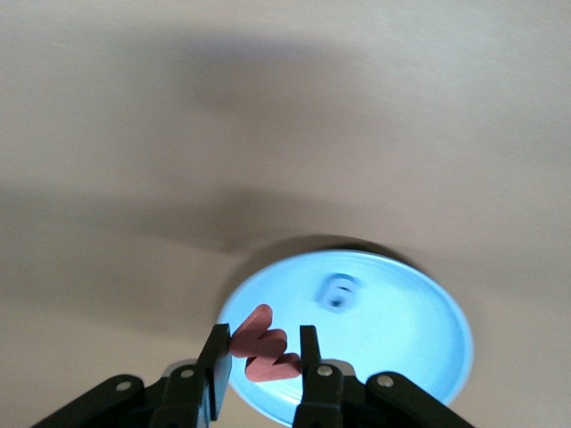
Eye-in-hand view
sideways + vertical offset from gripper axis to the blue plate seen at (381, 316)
right 8.8 cm, down 3.5 cm
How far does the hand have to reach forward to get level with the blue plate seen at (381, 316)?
11.0 cm
